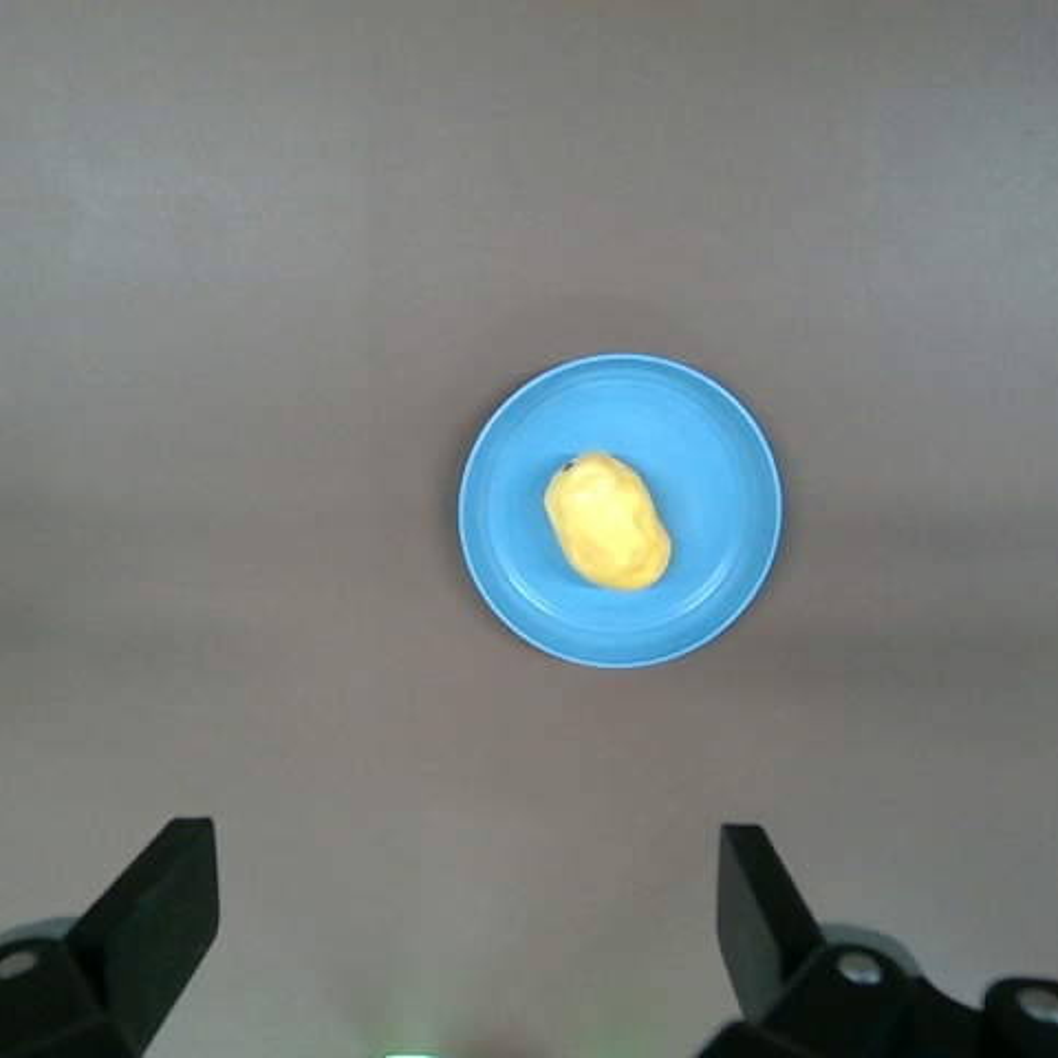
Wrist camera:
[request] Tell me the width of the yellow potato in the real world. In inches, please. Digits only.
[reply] 2.4
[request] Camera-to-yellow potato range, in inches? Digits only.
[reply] 19.8
